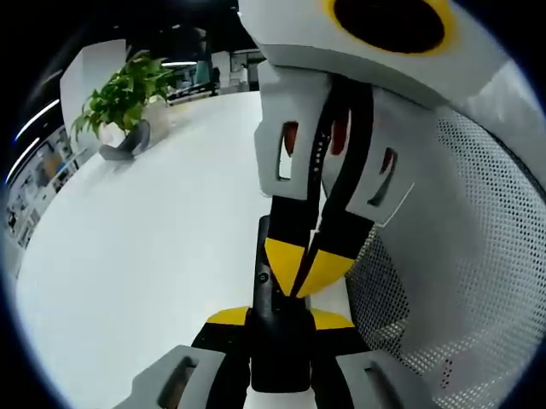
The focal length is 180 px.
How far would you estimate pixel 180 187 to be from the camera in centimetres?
23.6

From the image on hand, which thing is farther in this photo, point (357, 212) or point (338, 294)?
point (338, 294)

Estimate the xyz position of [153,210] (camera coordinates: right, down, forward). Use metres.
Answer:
(-0.176, -0.011, 0.201)

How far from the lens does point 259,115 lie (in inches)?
19.77

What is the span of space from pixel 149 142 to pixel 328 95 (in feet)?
1.755

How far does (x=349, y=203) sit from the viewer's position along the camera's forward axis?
7.1 centimetres

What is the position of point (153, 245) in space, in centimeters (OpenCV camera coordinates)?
(-14.6, 3.0, 16.3)

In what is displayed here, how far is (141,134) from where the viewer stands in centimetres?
34.5

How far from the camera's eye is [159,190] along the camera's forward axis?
23.3 cm

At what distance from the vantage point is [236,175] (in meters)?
0.251

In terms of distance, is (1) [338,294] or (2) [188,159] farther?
(2) [188,159]

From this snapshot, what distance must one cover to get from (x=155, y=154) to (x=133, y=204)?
0.642 ft

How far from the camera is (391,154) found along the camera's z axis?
0.063 metres

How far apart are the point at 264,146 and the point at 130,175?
0.388 m

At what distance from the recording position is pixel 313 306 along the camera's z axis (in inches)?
5.05

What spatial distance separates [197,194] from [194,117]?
0.561 m

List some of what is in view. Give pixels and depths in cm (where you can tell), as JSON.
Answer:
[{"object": "white table", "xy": [146, 239], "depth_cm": 16.8}, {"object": "black remote control", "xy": [266, 294], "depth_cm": 11.1}, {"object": "potted plant", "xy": [120, 95]}]

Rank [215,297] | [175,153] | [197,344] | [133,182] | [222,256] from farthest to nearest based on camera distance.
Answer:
[175,153] > [133,182] > [222,256] > [215,297] > [197,344]
